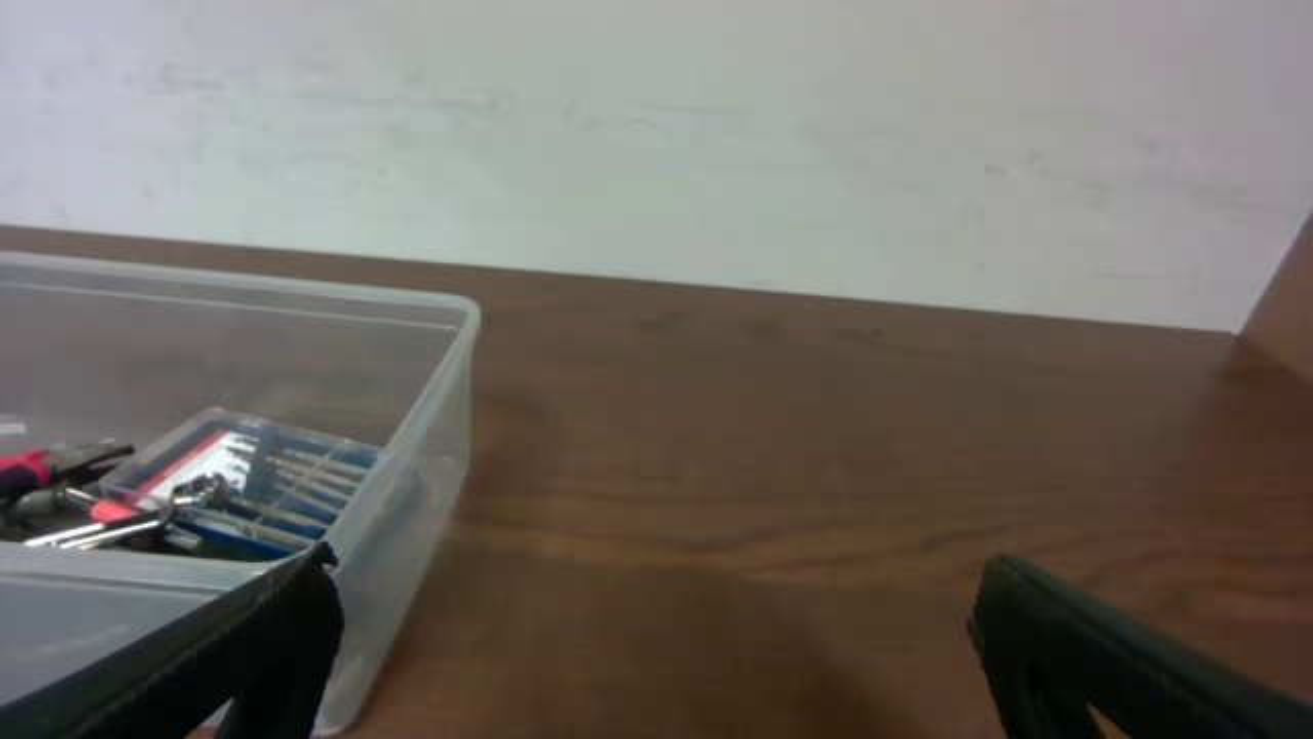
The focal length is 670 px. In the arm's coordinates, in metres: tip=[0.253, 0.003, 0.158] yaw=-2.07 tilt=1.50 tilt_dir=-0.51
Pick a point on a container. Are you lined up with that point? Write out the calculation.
Container: pixel (138, 345)
Spot straight below the gripper: below the image
Gap right in the image ≈ -0.263 m
Gap up in the image ≈ 0.237 m
Image right, in the arm's axes = (cos(yaw), sin(yaw)) = (cos(-2.07), sin(-2.07)) = (-0.479, -0.878)
Image up, in the arm's axes = (-sin(yaw), cos(yaw)) = (0.878, -0.479)
Move = gap right × image right + gap up × image up = -0.263 × (-0.479, -0.878) + 0.237 × (0.878, -0.479) = (0.334, 0.117) m
Target = tip + move = (0.253, 0.003) + (0.334, 0.117) = (0.587, 0.120) m
Length of the move = √(0.334² + 0.117²) = 0.354 m
Lined up (within 0.02 m)? 0.354 ≥ 0.02, so no
